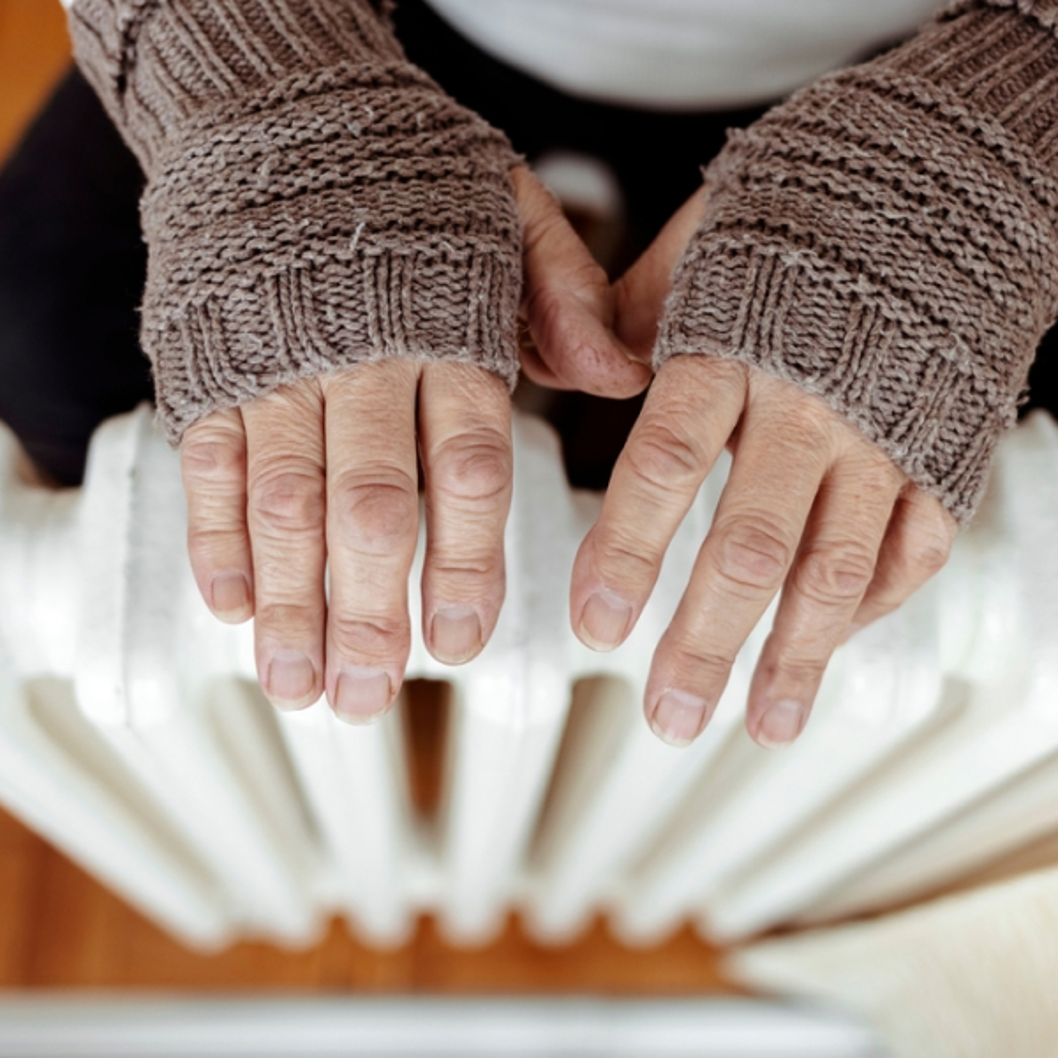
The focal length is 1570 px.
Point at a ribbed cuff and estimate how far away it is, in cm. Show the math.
Pixel: (332, 325)
Edge pixels: (152, 360), (515, 290)
Span in the image = sqrt((515 - 152)^2 + (360 - 290)^2) = 370 px
Physical span ≈ 9.5 cm
Depth = focal length * physical span / span in the image = 1570 * 9.5 / 370 = 40.3 cm
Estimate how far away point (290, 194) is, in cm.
40.9
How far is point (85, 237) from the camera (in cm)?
54.8
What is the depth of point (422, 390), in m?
0.41
